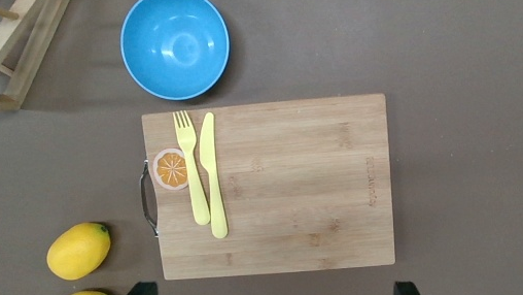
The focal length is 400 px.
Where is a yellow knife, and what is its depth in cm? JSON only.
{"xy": [208, 144], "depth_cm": 53.9}
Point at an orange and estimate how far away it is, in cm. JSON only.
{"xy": [169, 166], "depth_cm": 54.4}
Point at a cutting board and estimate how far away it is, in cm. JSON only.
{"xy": [304, 165], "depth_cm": 54.1}
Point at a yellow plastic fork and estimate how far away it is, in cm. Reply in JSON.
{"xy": [185, 130], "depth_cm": 53.6}
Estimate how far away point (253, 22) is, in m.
0.534
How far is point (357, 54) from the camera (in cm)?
53.5
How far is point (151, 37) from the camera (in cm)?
51.5
